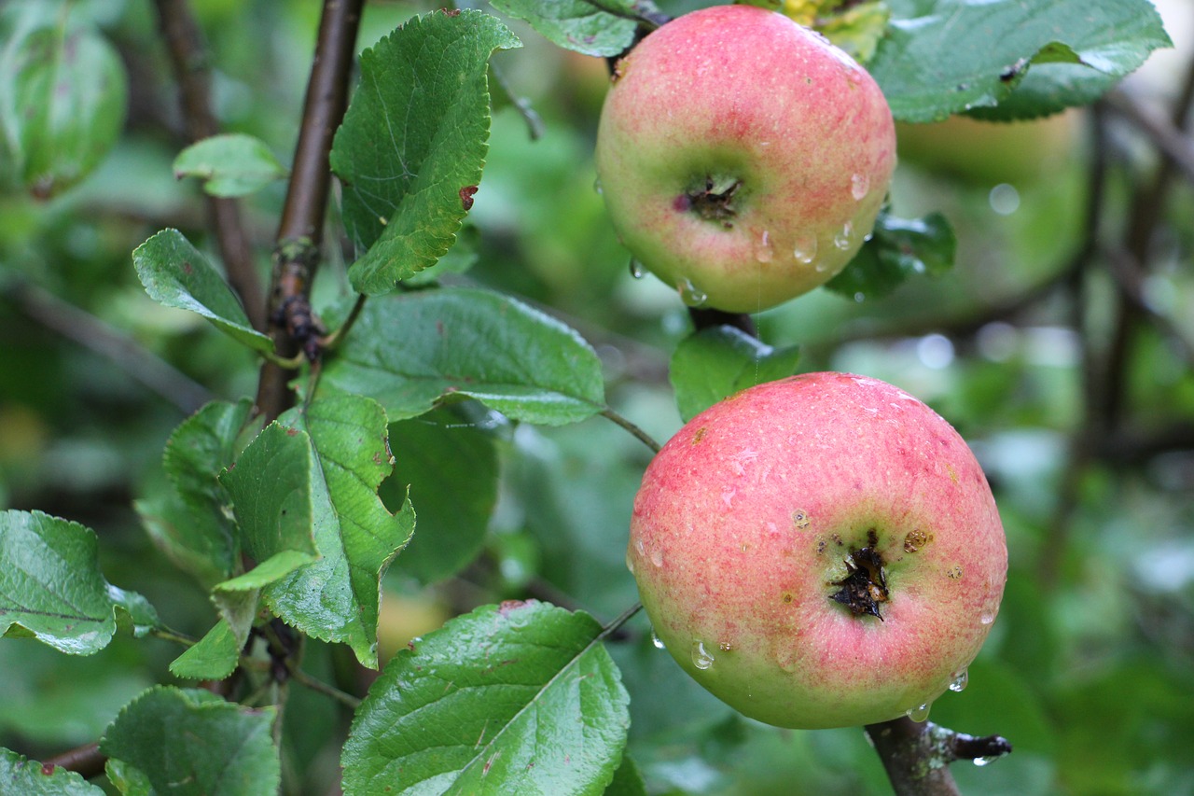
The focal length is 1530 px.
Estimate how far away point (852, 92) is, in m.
0.30
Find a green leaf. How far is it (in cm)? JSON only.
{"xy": [468, 357], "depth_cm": 34.0}
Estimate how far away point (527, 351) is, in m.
0.34
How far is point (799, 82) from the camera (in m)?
0.30
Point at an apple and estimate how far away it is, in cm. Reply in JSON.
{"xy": [821, 552], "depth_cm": 27.9}
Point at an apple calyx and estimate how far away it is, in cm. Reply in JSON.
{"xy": [864, 579], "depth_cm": 28.3}
